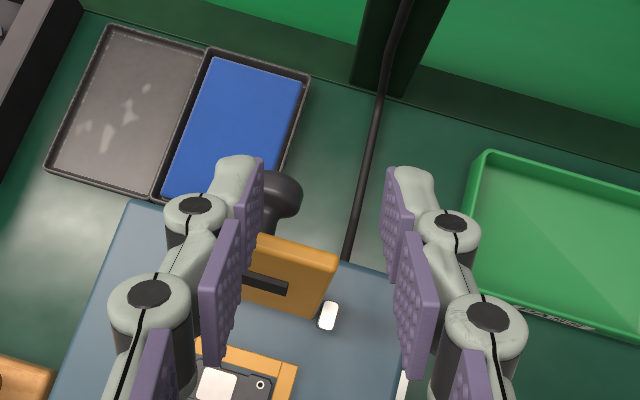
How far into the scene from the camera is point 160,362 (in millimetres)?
82

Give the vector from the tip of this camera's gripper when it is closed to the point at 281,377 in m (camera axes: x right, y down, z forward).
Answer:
(-0.019, 0.078, 0.105)

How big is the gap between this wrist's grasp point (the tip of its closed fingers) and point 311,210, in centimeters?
19.1

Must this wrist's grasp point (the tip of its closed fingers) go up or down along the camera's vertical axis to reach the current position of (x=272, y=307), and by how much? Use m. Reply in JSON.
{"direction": "down", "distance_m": 0.044}

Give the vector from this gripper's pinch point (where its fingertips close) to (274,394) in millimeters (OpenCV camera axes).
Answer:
(-22, 85, 103)

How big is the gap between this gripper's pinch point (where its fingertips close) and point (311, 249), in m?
0.036

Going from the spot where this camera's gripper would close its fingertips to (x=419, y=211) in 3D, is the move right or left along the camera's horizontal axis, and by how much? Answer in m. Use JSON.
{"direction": "right", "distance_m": 0.024}

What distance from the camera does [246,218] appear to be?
0.129 metres

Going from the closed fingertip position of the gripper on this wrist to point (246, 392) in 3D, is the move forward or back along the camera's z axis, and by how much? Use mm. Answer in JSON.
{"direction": "forward", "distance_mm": 102}

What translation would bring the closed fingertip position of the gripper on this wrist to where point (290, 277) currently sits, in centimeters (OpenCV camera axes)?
(-1.1, 2.2, 5.2)

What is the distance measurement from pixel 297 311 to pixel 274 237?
7.6cm

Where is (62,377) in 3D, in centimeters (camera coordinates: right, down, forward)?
(-12.2, 8.4, 24.3)

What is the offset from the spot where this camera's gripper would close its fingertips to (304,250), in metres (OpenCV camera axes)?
(-0.006, 0.010, 0.034)

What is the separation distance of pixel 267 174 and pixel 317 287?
4.7cm

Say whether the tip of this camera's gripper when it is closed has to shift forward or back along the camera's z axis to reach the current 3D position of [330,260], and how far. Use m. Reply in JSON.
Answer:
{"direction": "forward", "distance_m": 0.034}

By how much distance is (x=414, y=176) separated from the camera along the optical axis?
0.466 feet

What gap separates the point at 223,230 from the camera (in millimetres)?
116

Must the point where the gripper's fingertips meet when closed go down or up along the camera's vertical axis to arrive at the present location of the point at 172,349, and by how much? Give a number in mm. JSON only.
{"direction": "down", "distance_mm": 19}

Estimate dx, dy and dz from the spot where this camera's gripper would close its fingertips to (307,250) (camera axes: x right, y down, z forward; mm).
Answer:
(-5, 10, 35)

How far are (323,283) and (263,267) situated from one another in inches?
0.91
